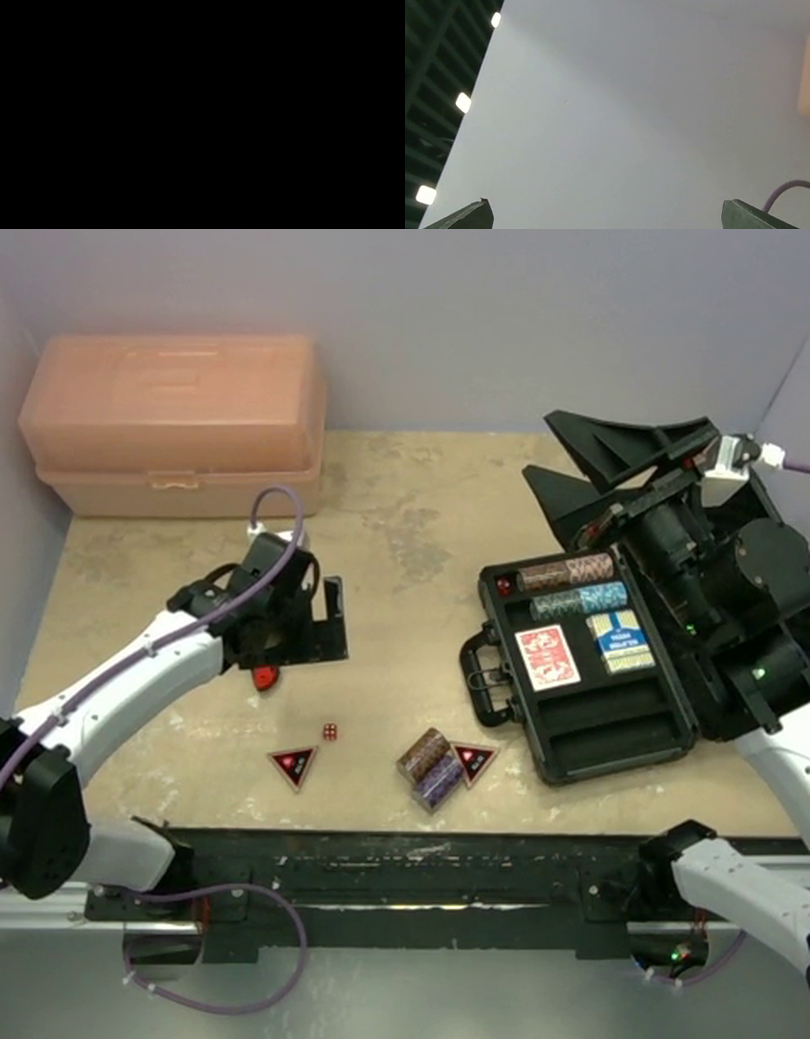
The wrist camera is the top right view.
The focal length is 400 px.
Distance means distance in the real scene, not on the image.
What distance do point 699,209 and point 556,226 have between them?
0.291 m

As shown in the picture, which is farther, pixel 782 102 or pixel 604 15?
pixel 604 15

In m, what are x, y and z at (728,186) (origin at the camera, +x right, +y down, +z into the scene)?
(0.246, 0.145, 0.820)

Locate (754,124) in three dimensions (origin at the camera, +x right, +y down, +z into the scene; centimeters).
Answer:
(31.4, 2.0, 85.0)

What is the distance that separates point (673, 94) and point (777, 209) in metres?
0.315

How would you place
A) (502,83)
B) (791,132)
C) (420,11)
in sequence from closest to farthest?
(791,132), (502,83), (420,11)

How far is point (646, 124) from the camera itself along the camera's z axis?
2.849 ft

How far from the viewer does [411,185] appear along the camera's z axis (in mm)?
3400

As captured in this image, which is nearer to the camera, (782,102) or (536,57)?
(782,102)

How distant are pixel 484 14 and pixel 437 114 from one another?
1.013 metres

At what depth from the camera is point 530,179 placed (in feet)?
2.800

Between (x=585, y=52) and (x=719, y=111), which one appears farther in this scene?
(x=585, y=52)

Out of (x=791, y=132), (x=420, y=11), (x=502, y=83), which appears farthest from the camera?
(x=420, y=11)

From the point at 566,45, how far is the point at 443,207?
1.454 ft

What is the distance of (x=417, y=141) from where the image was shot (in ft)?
11.101

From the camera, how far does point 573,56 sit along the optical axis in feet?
3.031

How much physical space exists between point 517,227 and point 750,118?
21.19 inches

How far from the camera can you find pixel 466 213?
12.1 centimetres

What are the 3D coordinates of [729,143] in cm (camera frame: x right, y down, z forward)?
(25.6, 6.0, 84.4)

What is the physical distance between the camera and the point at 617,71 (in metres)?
0.906

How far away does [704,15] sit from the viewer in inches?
36.55

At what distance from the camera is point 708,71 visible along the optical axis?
2.920 ft

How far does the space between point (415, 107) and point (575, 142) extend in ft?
9.225
